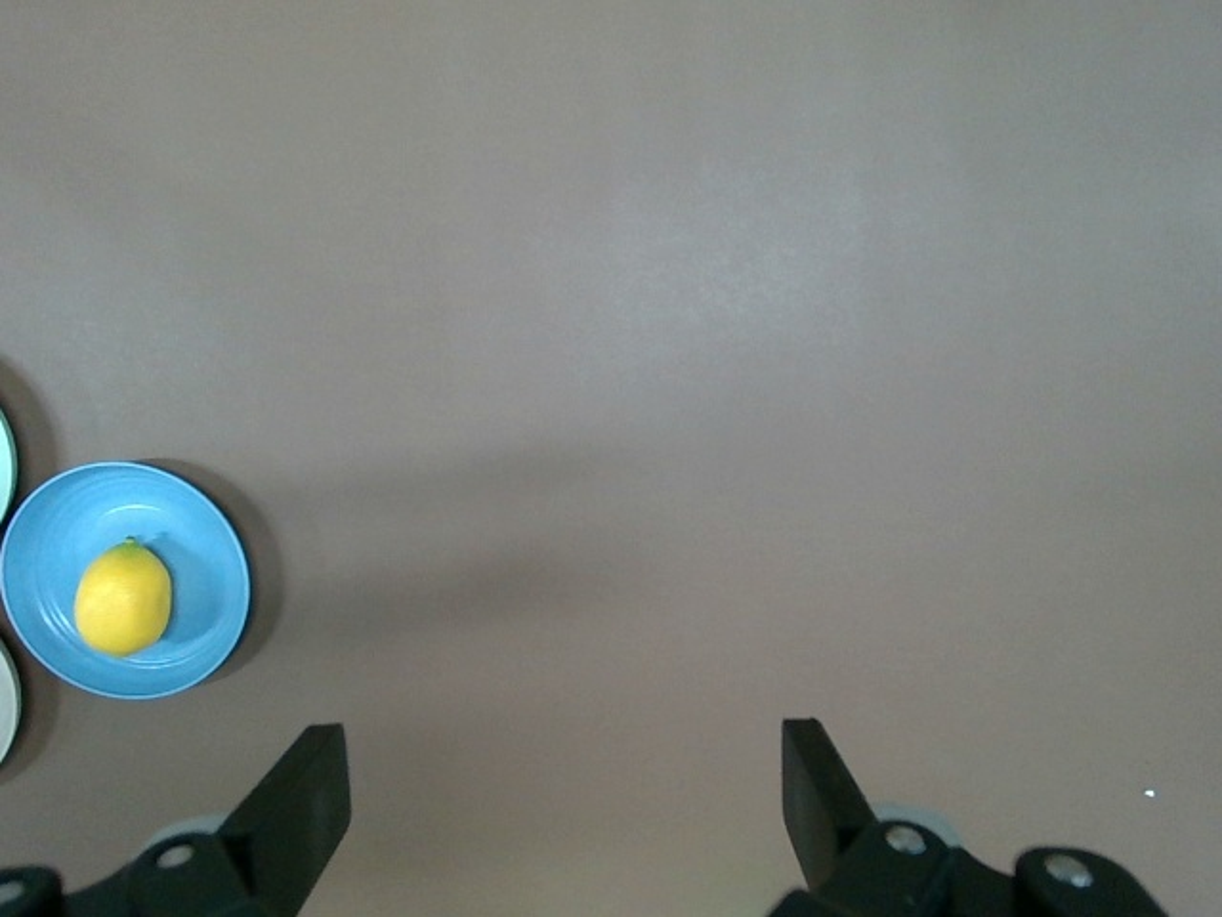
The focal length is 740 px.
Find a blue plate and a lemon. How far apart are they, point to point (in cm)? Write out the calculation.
Blue plate: at (100, 505), depth ≈ 59.4 cm
Lemon: at (125, 591), depth ≈ 55.5 cm
Difference across the image ≈ 7.8 cm
Depth difference = 59.4 - 55.5 = 3.9 cm
Total distance = √(difference across the image² + depth difference²) = √(7.8² + 3.9²) = 8.7 cm
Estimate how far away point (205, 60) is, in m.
0.560
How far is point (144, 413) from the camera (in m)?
0.596
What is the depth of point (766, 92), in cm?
56.6
